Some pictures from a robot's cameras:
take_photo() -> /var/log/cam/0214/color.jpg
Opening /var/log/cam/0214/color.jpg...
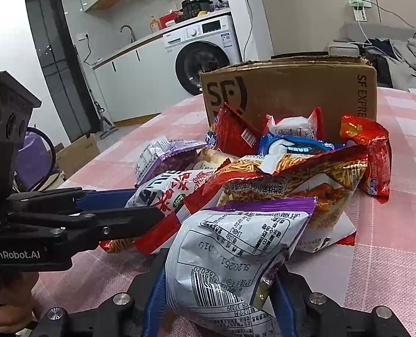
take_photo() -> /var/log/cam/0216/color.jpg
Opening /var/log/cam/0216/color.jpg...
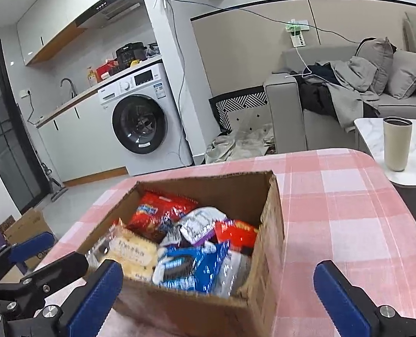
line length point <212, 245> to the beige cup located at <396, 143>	24.3 in.
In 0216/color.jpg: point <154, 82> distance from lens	70.9 in.
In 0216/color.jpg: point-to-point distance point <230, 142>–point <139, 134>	33.8 in.
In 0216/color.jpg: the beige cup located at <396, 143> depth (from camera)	19.5 in.
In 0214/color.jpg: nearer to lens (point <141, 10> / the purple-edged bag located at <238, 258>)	The purple-edged bag located at <238, 258>.
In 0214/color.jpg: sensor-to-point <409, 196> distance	6.3 in.
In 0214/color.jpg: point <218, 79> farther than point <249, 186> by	5.7 in.
